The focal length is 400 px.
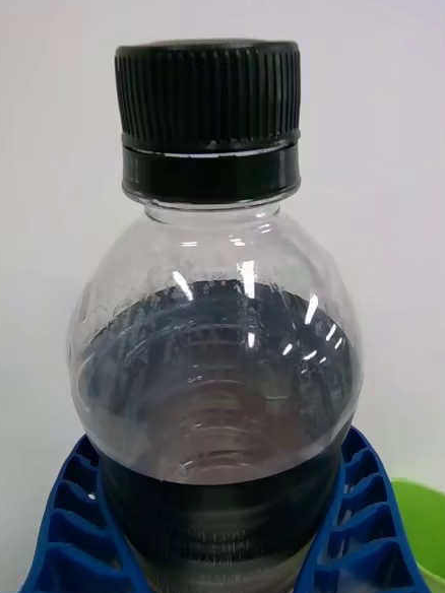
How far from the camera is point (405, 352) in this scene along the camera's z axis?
42.6cm

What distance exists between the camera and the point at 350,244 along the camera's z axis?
1.221 feet

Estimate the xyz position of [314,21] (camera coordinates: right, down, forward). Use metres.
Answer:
(0.075, -0.223, 0.322)

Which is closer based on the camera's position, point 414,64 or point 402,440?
point 414,64

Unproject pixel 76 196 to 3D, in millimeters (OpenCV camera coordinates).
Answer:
(-102, -70, 279)

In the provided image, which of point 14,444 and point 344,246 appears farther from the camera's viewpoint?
point 344,246

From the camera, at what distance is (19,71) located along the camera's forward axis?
254mm

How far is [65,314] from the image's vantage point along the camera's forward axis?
294 mm

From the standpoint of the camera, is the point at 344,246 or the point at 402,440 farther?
the point at 402,440

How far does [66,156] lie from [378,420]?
395mm

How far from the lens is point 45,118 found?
263mm

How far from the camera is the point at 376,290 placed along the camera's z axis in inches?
15.51

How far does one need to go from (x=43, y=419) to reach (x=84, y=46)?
0.877ft

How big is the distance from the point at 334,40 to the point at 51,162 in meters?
0.250

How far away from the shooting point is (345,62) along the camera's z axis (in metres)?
0.337

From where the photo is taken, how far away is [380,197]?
0.374 metres

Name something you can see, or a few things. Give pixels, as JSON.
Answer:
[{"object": "bottle", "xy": [224, 359]}]

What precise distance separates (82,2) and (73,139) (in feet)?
0.281
